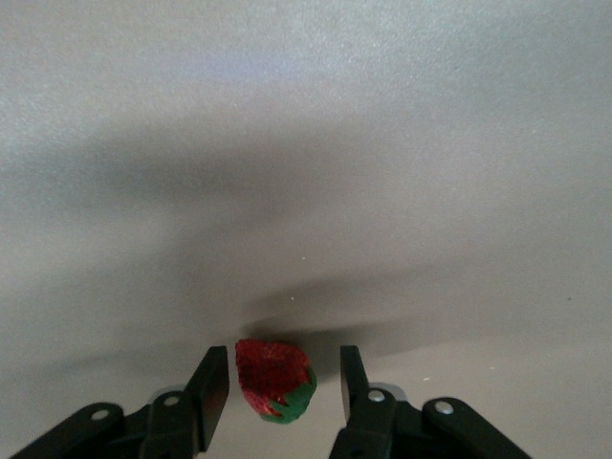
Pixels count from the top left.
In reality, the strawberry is 0.03 metres wide.
